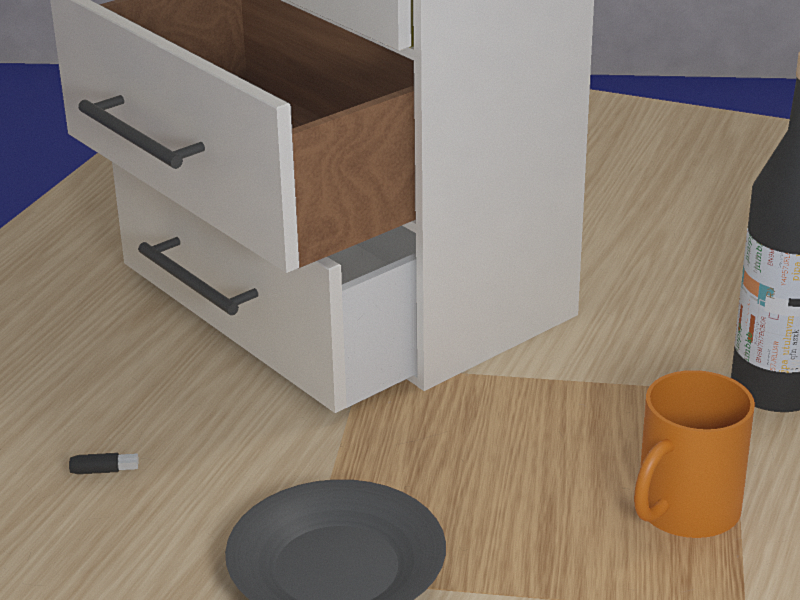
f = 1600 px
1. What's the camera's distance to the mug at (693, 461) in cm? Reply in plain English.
Depth: 115 centimetres.
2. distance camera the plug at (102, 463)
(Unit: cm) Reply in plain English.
I'd estimate 126 centimetres.
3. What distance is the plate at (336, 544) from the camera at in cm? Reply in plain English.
It's 118 centimetres away.
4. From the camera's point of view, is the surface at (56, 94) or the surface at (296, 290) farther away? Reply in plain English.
My answer is the surface at (56, 94).
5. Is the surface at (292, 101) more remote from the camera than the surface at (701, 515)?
yes
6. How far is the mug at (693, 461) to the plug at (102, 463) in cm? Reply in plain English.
Close to 46 centimetres.
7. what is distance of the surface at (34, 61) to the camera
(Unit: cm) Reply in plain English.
It's about 391 centimetres away.
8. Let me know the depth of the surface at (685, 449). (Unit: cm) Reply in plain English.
I'd say 115 centimetres.
